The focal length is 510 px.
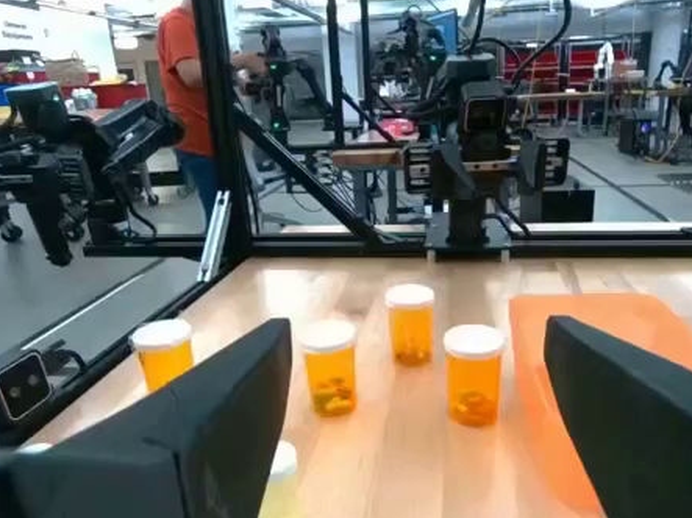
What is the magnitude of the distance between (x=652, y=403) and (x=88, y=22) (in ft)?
18.61

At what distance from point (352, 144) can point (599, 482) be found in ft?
7.90

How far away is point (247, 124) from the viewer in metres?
0.80

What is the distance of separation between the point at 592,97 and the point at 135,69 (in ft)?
13.93

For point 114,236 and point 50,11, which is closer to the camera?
point 114,236

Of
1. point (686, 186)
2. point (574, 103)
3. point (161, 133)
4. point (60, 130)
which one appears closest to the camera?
point (60, 130)

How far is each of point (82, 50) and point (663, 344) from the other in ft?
18.01

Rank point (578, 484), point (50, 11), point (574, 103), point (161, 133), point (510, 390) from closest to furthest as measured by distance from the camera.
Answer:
point (578, 484)
point (510, 390)
point (161, 133)
point (50, 11)
point (574, 103)

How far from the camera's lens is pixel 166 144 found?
1.01 m

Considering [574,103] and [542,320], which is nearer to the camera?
[542,320]

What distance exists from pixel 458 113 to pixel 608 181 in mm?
4054

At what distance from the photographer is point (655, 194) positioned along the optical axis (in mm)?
3769

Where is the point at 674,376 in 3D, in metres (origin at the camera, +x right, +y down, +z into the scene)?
(0.049, 0.018, 0.072)

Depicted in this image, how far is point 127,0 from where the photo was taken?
469.0 cm

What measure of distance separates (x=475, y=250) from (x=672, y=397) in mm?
698

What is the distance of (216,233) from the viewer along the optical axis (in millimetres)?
783

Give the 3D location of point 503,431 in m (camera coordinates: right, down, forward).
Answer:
(0.120, 0.131, 0.376)

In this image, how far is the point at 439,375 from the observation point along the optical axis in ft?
1.50

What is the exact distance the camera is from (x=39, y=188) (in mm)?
708

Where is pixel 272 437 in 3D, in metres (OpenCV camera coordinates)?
(-0.013, 0.032, 0.092)

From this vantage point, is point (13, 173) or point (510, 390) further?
point (13, 173)

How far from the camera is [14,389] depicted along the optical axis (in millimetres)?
448

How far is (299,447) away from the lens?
0.38 m
